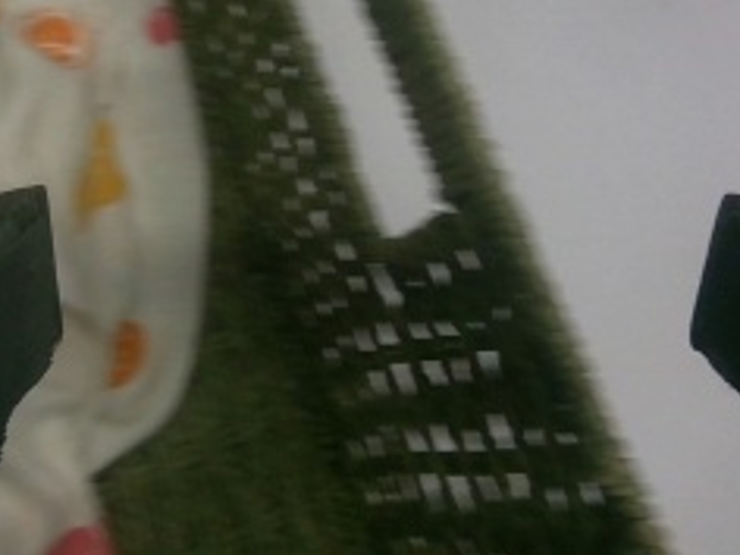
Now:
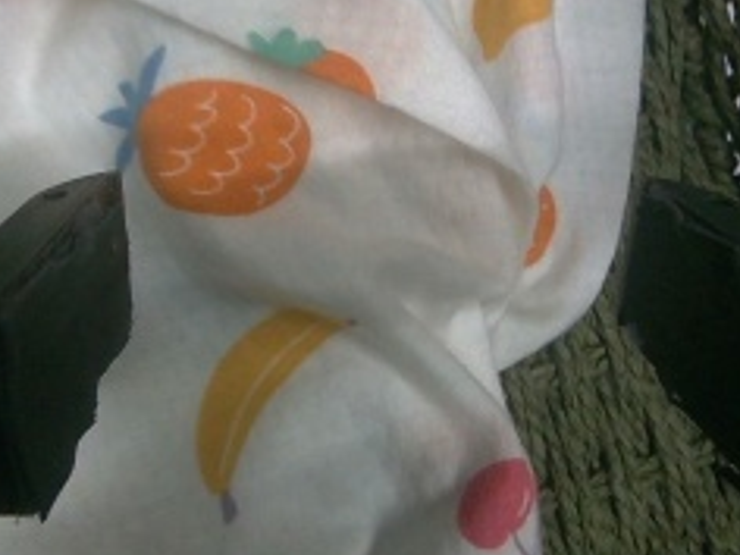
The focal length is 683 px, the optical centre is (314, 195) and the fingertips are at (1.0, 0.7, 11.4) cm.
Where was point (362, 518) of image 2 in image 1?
out of view
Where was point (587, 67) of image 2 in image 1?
[160, 234]
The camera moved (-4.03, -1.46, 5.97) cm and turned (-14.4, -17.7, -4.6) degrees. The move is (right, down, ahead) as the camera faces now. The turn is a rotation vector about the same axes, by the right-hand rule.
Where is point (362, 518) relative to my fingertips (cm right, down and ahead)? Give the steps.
In image 1: out of view, so can't triangulate
Estimated depth ≈ 12.3 cm
Right of the camera = (x - centre x) * depth / focal length = (362 - 314) * 12.3 / 683 = 0.9 cm
Down from the camera = (y - centre y) * depth / focal length = (518 - 195) * 12.3 / 683 = 5.8 cm
Offset = (right, down, depth) - fingertips = (0.9, 5.8, 12.3) - (1.0, 0.7, 11.4) = (-0.1, 5.1, 0.9) cm
Between the fingers? no
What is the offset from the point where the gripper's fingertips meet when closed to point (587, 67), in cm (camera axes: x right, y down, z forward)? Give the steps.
In image 1: (160, 234)
Lens distortion: small
Without the rotation = (160, 234) rotated by (14.4, 17.7, 4.6) degrees = (378, 56)
Parallax in x = 378 - 587 = -209 px
Pixels from centre = 378 - 314 = 64 px
Depth = (focal length * move right - pixels from centre * move ahead) / parallax = (683 * (-4.03) - 64 * 5.97) / (-209) = (-2752.49 - 382.08) / (-209) = -3134.57 / (-209) = 15.0 cm
Right of the camera = (x - centre x) * depth / focal length = (587 - 314) * 15.0 / 683 = 6.0 cm
Down from the camera = (y - centre y) * depth / focal length = (67 - 195) * 15.0 / 683 = -2.8 cm
Offset = (right, down, depth) - fingertips = (6.0, -2.8, 15.0) - (1.0, 0.7, 11.4) = (5.0, -3.5, 3.6) cm
Between the fingers? no
